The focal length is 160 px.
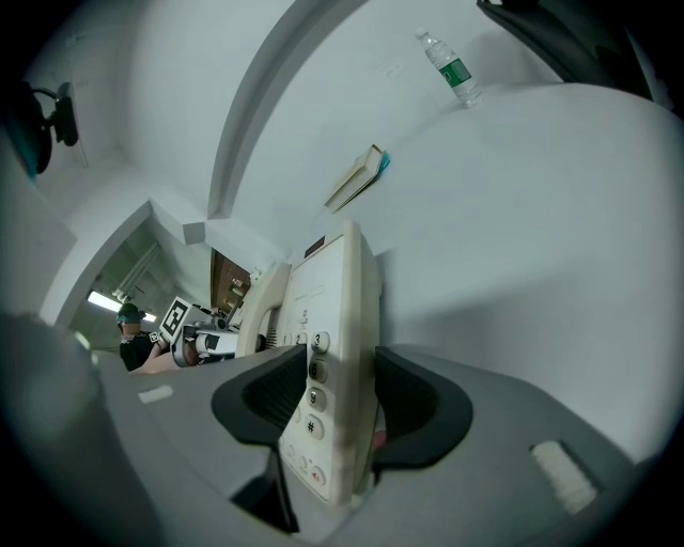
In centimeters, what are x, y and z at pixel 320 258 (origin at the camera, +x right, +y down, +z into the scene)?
(-1.8, -1.0, 13.2)

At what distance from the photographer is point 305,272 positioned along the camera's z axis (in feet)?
0.461

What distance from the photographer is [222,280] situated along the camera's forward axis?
8.154 feet

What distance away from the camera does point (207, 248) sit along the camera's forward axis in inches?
66.33

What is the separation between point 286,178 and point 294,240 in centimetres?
52.9

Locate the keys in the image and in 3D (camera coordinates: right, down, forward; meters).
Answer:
(312,399), at (-0.019, 0.083, 0.088)

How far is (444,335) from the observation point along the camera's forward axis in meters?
0.091

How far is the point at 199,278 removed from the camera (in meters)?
2.557

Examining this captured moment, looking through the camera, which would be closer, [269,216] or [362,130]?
[362,130]

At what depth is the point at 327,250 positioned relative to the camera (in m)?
0.128

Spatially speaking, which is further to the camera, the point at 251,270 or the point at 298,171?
the point at 251,270

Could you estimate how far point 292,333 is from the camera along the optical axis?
0.123m

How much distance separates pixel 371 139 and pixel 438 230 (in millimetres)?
720

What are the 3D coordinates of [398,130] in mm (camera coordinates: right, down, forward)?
(241, -598, 547)

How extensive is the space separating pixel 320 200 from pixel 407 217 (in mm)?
844

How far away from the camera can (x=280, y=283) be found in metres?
0.157

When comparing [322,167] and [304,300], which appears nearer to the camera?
[304,300]
